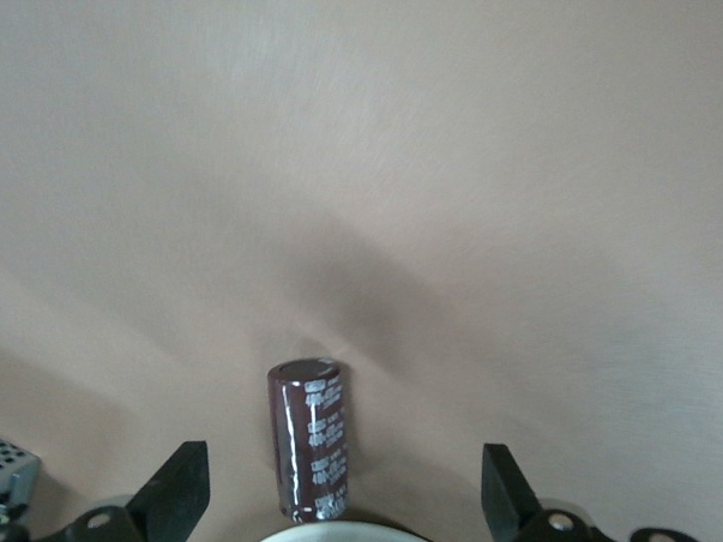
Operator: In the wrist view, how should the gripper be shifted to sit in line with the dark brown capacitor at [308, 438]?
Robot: Move the gripper 0.015 meters to the left and 0.004 meters up.
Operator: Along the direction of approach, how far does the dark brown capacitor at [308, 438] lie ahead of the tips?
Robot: Something like 0.018 meters.
